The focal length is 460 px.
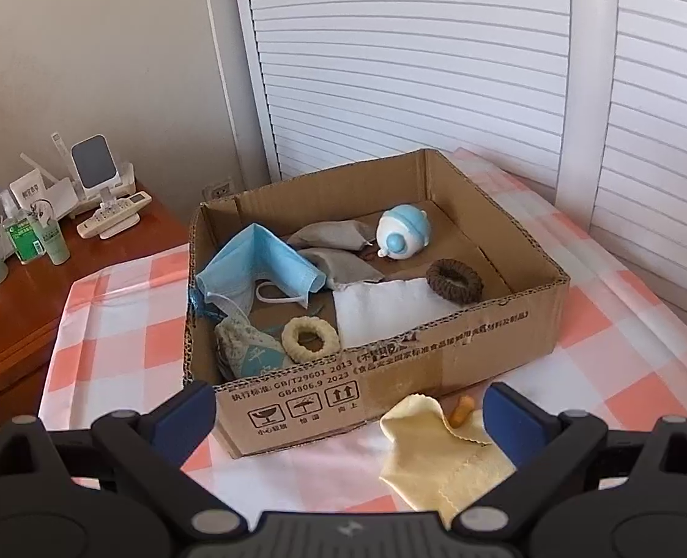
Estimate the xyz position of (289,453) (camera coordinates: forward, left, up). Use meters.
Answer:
(0.298, 0.037, -0.120)

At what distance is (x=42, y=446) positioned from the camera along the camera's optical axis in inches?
2.90

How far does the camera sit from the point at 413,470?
0.253 metres

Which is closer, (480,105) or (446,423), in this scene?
(446,423)

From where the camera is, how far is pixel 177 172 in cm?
100.7

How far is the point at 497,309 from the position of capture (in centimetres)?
27.0

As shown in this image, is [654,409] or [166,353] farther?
[166,353]

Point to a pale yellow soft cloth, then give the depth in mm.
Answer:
(441, 456), 261 mm

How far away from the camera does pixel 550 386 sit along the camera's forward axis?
0.308 metres

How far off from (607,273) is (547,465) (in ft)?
1.263

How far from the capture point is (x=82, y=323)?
42.4 cm

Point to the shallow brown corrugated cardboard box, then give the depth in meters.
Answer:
[478, 340], 0.282 meters

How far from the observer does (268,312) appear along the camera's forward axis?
14.96 inches

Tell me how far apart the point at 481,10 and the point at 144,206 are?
0.616 meters

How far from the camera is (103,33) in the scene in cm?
74.0

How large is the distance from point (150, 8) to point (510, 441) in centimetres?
101.1

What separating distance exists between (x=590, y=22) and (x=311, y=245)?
36.1cm

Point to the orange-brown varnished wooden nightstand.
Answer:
[43, 297]

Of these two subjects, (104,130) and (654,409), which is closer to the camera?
(654,409)

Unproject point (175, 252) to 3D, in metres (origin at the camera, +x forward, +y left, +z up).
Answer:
(0.505, 0.195, 0.031)
